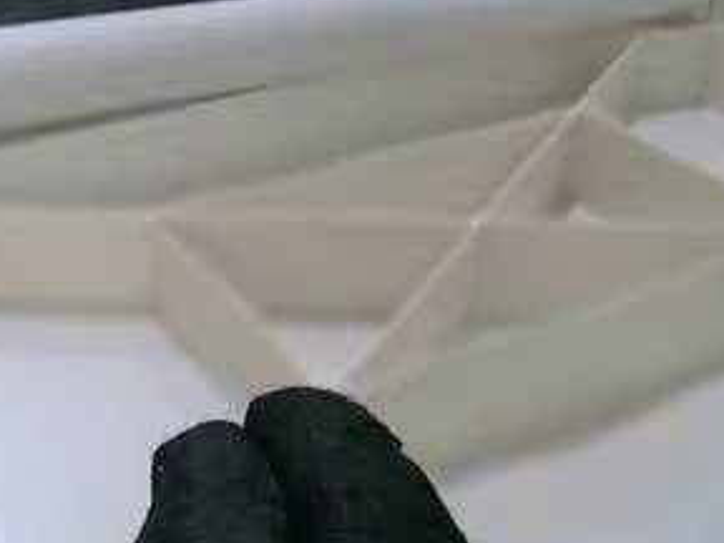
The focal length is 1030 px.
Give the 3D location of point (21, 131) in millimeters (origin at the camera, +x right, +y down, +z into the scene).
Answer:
(-110, -46, 324)

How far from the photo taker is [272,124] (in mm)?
355

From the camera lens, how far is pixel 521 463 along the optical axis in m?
0.19

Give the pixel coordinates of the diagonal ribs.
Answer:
[514,275]

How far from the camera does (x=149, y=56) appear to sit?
34.2 cm

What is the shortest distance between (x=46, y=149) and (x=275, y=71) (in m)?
0.09

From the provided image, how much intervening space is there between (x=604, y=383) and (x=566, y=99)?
22.3 centimetres

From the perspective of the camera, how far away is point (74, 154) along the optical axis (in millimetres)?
324

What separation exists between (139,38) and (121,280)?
9.5cm

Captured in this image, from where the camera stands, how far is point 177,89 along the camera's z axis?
0.34m

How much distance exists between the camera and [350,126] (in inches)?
14.48

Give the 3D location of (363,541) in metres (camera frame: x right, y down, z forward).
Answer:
(0.000, 0.018, 0.067)

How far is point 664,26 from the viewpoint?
1.453 feet

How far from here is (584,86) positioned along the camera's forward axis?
420 millimetres
